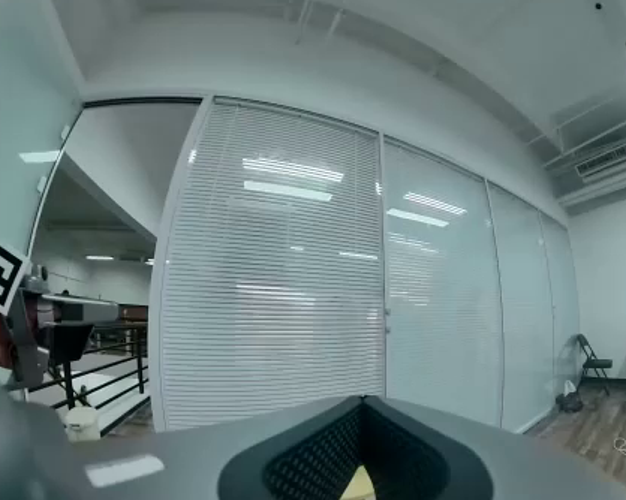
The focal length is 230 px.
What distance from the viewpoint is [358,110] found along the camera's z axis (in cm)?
154.1

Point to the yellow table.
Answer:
(352, 490)

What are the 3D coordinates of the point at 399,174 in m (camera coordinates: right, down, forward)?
(0.568, -0.534, 1.465)

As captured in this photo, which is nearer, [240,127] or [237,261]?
[237,261]

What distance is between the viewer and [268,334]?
1.018m

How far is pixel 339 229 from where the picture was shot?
125.7 centimetres

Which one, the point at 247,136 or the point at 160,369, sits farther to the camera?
the point at 247,136

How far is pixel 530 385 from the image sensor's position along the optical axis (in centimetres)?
119.6

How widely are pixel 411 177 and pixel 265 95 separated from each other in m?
1.128

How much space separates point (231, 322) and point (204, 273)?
262mm

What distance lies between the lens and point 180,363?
35.40 inches

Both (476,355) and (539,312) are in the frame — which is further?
(539,312)

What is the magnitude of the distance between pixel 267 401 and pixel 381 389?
0.595m

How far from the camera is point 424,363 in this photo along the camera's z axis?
1.098 metres

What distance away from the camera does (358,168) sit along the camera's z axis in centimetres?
141.7

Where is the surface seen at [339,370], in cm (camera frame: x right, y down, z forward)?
(11.4, 59.8, 102.2)

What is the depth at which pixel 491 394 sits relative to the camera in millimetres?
1108

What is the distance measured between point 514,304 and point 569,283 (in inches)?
63.26
